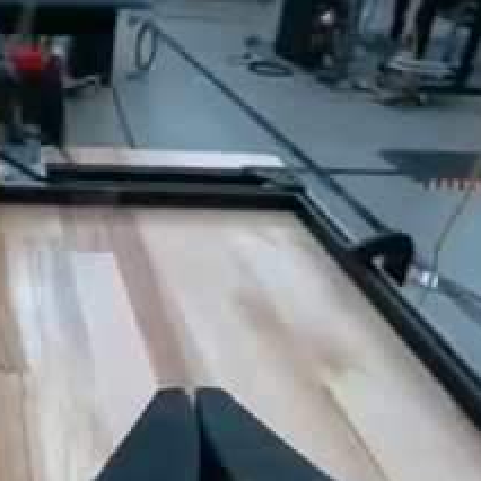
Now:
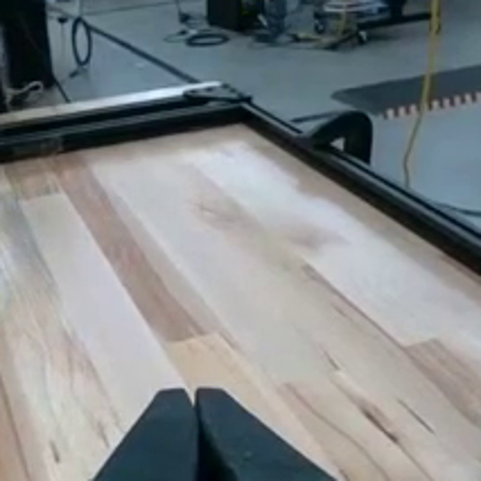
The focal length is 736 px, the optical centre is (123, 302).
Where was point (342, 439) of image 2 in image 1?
out of view
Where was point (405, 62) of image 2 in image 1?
[459, 134]
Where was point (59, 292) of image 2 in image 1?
[94, 365]
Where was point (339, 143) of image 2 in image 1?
[379, 261]
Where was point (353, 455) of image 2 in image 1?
out of view
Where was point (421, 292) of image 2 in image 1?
[428, 443]
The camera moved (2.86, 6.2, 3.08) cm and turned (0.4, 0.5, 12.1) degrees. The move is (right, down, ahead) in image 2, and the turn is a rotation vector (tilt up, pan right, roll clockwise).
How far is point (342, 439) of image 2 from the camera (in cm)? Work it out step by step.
In image 1: out of view, so can't triangulate
Estimated depth ≈ 36.8 cm
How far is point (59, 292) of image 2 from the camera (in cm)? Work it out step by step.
In image 1: (94, 365)
Lens distortion: small
Corrected for the turn = (94, 365) rotated by (-0.4, -0.5, -12.1) degrees = (102, 376)
Disparity in y = 376 - 292 = 84 px
Pixels from centre = 376 - 302 = 74 px
Depth = (focal length × move down - pixels from centre × move ahead) / disparity = (736 × 6.2 - 74 × 3.08) / 84 = (4563.2 - 227.92) / 84 = 4335.28 / 84 = 51.6 cm
